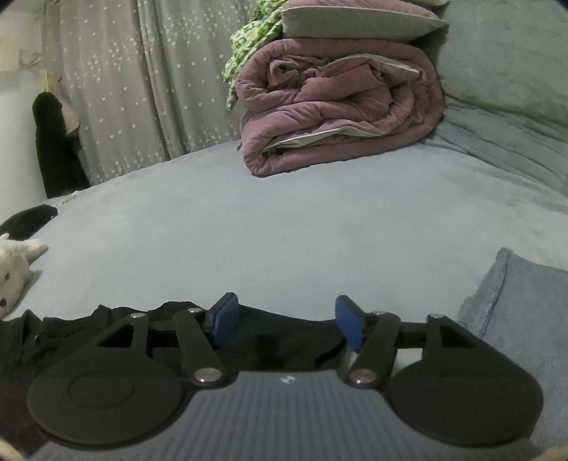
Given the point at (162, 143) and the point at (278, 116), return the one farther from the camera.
the point at (162, 143)
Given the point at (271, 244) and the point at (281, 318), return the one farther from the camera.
the point at (271, 244)
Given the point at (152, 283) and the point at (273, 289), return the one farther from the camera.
the point at (152, 283)
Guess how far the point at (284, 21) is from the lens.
0.419 meters
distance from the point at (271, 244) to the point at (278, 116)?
0.330 meters
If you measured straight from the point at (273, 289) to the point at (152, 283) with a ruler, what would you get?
0.147 meters
